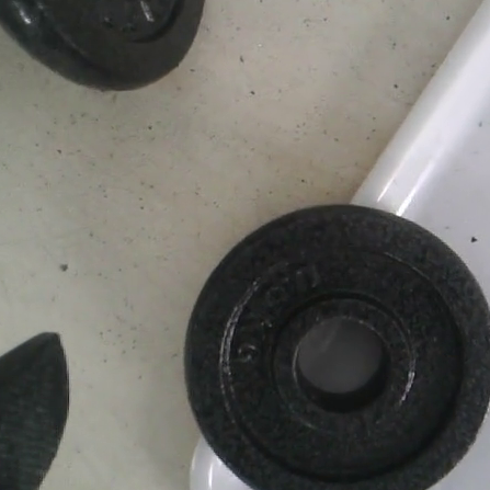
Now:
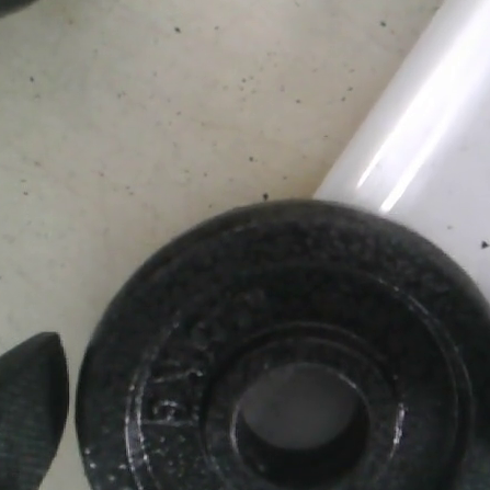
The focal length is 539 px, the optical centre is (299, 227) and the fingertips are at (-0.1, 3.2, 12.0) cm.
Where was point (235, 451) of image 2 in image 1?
[295, 381]
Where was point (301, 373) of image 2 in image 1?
[342, 327]
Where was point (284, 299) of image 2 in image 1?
[329, 273]
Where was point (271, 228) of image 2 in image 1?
[322, 220]
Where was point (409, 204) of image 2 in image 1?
[417, 209]
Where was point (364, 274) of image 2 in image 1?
[385, 254]
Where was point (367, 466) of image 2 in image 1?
[390, 395]
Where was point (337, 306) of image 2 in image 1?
[366, 278]
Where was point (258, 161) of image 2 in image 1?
[308, 182]
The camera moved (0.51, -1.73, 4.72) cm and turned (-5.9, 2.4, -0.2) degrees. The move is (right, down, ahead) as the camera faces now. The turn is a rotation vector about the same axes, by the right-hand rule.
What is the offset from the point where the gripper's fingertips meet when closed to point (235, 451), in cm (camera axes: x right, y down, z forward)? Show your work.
Match in image 1: (295, 381)
Lens distortion: small
Corrected for the turn = (295, 381) rotated by (5.9, -2.4, 0.2) degrees = (272, 323)
Parallax in y = 323 - 451 = -128 px
Pixels from centre = 323 - 227 = 96 px
Depth = (focal length · move down - pixels from centre · move ahead) / parallax = (539 · (-1.73) - 96 · 4.72) / (-128) = (-932.47 - 453.12) / (-128) = -1385.59 / (-128) = 10.8 cm
Right of the camera = (x - centre x) · depth / focal length = (235 - 299) · 10.8 / 539 = -1.3 cm
Down from the camera = (y - centre y) · depth / focal length = (451 - 227) · 10.8 / 539 = 4.5 cm
From the fingertips = (right, down, depth) - fingertips = (-1.3, 4.5, 10.8) - (-0.1, 3.2, 12.0) = (-1.2, 1.3, -1.2) cm
Between the fingers? yes
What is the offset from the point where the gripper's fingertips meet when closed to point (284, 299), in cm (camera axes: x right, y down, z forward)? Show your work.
Match in image 1: (329, 273)
Lens distortion: small
Corrected for the turn = (329, 273) rotated by (5.9, -2.4, 0.2) degrees = (306, 217)
Parallax in y = 217 - 299 = -82 px
Pixels from centre = 217 - 227 = -10 px
Depth = (focal length · move down - pixels from centre · move ahead) / parallax = (539 · (-1.73) - (-10) · 4.72) / (-82) = (-932.47 - (-47.2)) / (-82) = -885.27 / (-82) = 10.8 cm
Right of the camera = (x - centre x) · depth / focal length = (284 - 299) · 10.8 / 539 = -0.3 cm
Down from the camera = (y - centre y) · depth / focal length = (299 - 227) · 10.8 / 539 = 1.4 cm
From the fingertips = (right, down, depth) - fingertips = (-0.3, 1.4, 10.8) - (-0.1, 3.2, 12.0) = (-0.2, -1.8, -1.2) cm
Between the fingers? no
